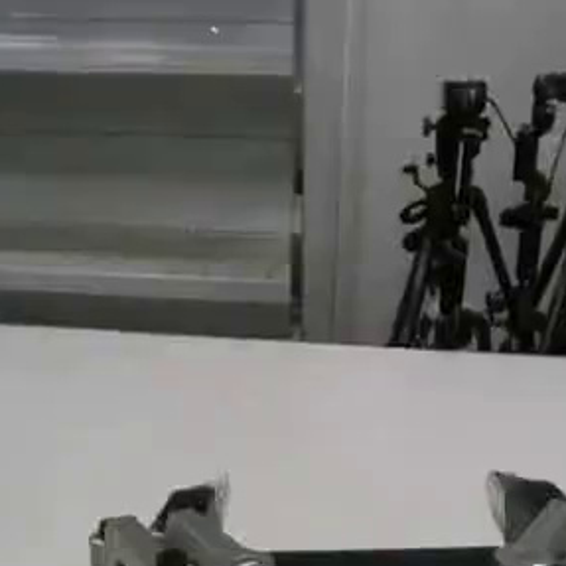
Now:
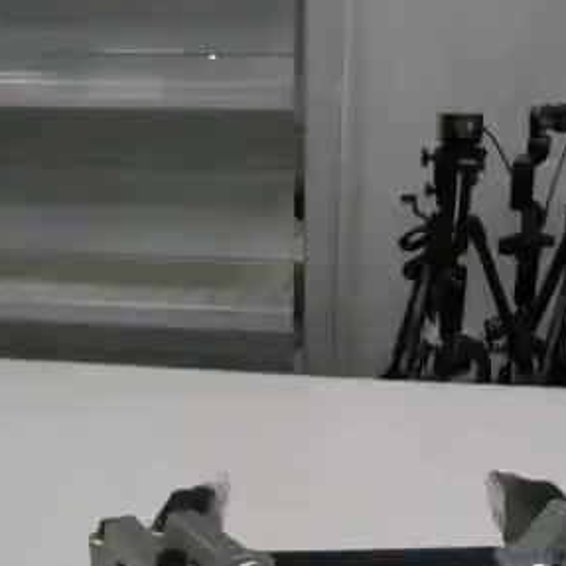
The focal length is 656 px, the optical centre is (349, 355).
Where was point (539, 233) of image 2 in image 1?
[542, 206]
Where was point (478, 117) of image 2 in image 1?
[480, 85]
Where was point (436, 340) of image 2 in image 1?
[437, 314]
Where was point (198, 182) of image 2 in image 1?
[196, 152]
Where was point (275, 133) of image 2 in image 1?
[274, 102]
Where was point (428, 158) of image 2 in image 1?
[430, 128]
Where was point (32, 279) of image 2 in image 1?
[29, 249]
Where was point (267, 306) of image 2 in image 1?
[264, 278]
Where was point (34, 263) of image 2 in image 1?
[31, 233]
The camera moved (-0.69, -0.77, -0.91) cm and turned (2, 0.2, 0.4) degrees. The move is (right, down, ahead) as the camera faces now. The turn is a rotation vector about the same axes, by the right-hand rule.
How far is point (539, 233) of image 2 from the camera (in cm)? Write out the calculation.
In image 1: (542, 206)
Lens distortion: small
Without the rotation = (542, 206) rotated by (-2, -0.2, -0.4) degrees = (537, 229)
Shift in y = 229 - 233 = -4 px, too small to triangulate
Estimated depth: about 114.0 cm
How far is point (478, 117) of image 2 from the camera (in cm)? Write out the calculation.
In image 1: (480, 85)
Lens distortion: small
Without the rotation = (480, 85) rotated by (-2, -0.2, -0.4) degrees = (474, 111)
Shift in y = 111 - 117 = -6 px, too small to triangulate
Estimated depth: about 104.1 cm
